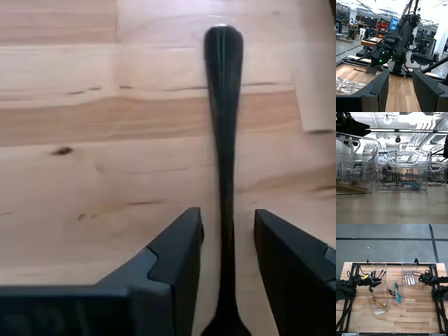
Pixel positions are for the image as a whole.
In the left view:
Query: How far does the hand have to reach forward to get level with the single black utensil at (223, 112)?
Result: 0.7 in or so.
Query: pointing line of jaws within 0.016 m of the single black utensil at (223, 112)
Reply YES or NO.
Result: NO.
